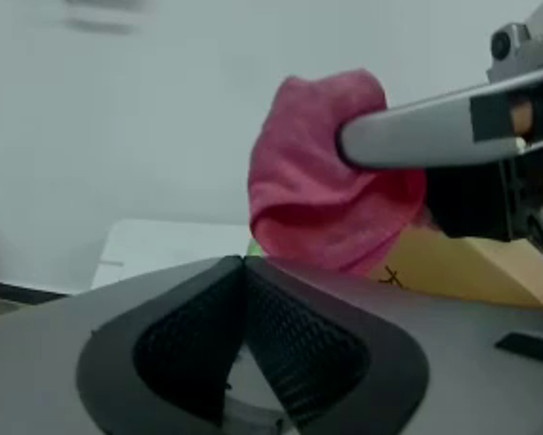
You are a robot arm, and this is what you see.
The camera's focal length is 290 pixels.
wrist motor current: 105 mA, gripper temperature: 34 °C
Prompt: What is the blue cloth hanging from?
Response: The cloth is pink, not blue, and it is hanging from a robot gripper at the right.

Prompt: camera to the spot at (305, 353) distance pls
(in centimetres)
Response: 8.5 cm

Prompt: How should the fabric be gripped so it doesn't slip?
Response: Pinch it firmly between the fingers.

Prompt: Tell me how far it is between the cloth near (322, 182) and the spot at (90, 2). (in centimetres)
Response: 64.7 cm

Prompt: How far back from the lens is the spot at (349, 226) in centimetres?
Response: 14.5 cm

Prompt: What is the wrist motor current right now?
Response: 105 mA

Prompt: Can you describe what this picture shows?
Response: A wrist camera view shows its own gripper with dark textured pads in front, while another gripper at the right holds up a piece of pink fabric near a pale wall.

